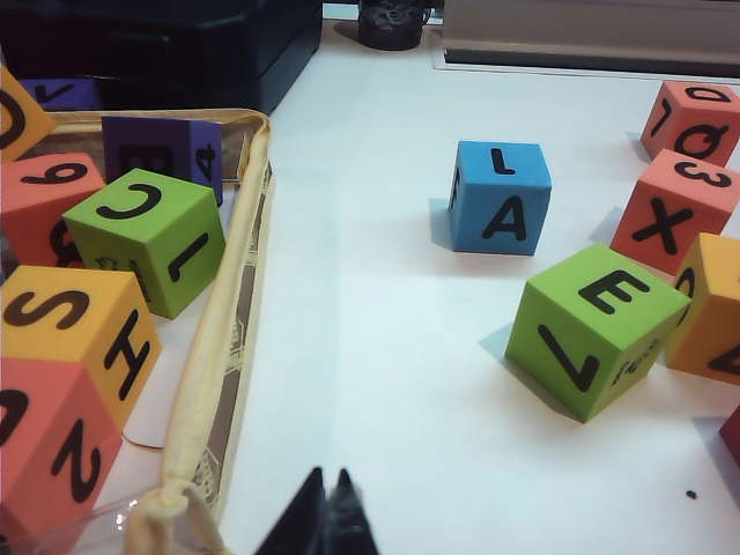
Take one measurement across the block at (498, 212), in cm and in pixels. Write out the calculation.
Actual span ≈ 6.9 cm
Edge pixels: (496, 253), (503, 142)
Span in the image = √((503 − 496)² + (253 − 142)²) = 111 px
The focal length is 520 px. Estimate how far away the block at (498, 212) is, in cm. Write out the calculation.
Depth = focal length × actual span / span in the image = 520 × 6.9 / 111 = 32.3 cm
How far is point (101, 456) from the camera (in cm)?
20.1
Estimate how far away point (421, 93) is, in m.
0.513
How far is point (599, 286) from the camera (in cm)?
23.0
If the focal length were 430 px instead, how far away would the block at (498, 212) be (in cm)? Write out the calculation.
Depth = focal length × actual span / span in the image = 430 × 6.9 / 111 = 26.7 cm
